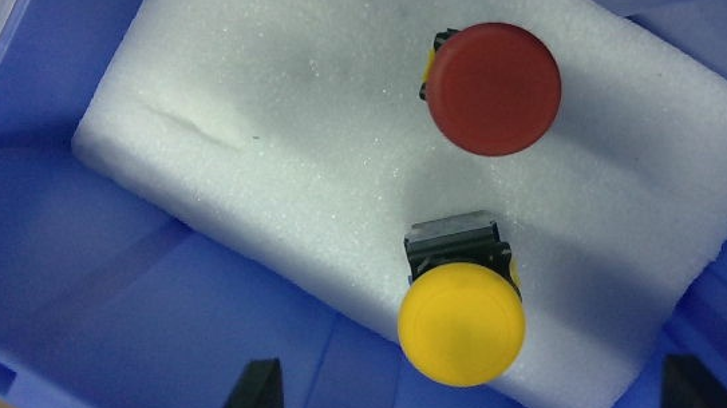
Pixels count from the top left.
<question>If you swept your gaze across the photo from one side edge to the other, which edge, left or right, should you start from to reach the red button at <493, 80> as early as possible?
[a] right
[b] left</question>
<answer>a</answer>
<question>If the picture stays fixed, which way must the frame move to put the red button at <493, 80> in the centre, right or left?
[a] left
[b] right</question>
<answer>b</answer>
